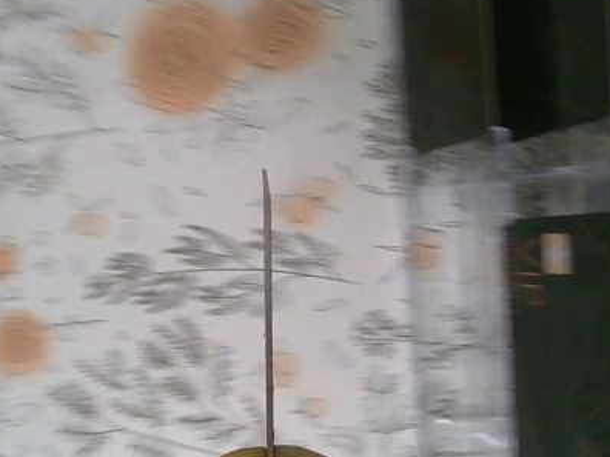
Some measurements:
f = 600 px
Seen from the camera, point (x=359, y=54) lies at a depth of 23cm.
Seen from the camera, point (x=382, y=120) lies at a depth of 22cm.
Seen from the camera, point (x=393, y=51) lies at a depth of 22cm.
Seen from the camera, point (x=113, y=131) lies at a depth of 25cm.
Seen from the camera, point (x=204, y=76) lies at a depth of 24cm.
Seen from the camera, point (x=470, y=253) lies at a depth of 22cm.
